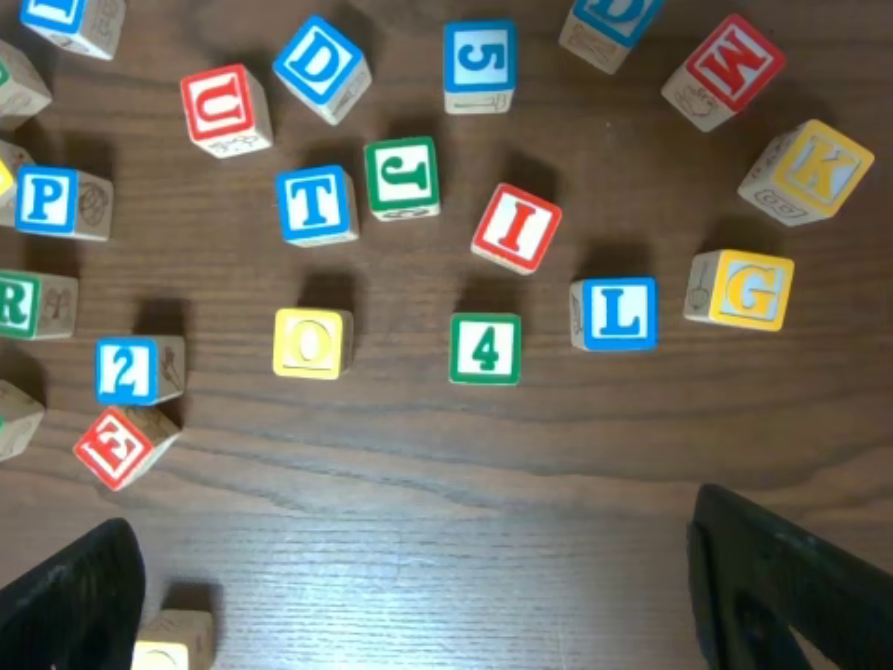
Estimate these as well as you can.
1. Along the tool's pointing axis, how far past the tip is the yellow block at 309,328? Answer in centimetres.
About 17.3 centimetres
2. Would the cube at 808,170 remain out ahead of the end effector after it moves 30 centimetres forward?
No
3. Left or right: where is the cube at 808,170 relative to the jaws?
Right
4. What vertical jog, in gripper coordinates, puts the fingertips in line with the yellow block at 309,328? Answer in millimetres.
Down: 39 millimetres
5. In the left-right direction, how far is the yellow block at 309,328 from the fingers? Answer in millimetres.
Left: 39 millimetres
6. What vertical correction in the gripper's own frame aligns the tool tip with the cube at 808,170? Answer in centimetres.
Up: 3.0 centimetres
